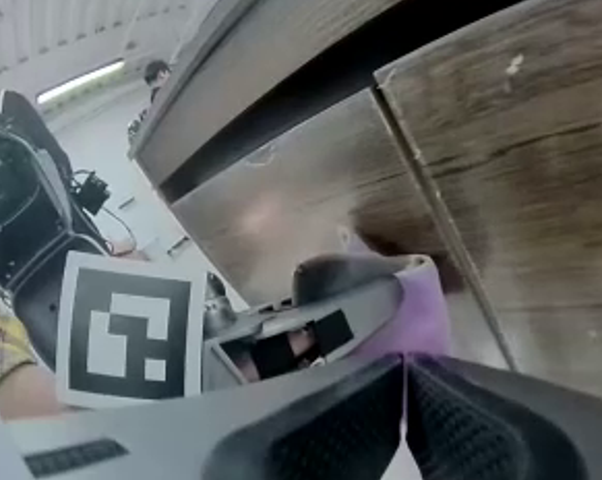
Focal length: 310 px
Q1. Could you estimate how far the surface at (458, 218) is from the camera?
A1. 0.184 meters.

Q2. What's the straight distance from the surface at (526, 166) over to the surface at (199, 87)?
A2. 0.259 meters.

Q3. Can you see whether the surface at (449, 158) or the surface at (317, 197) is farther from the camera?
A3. The surface at (317, 197).

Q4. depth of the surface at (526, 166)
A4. 0.134 meters.

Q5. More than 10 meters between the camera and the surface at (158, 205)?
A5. No.

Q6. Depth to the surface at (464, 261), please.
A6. 0.205 meters.

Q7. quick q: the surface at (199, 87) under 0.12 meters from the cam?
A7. No.

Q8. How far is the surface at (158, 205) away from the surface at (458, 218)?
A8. 5.478 meters.

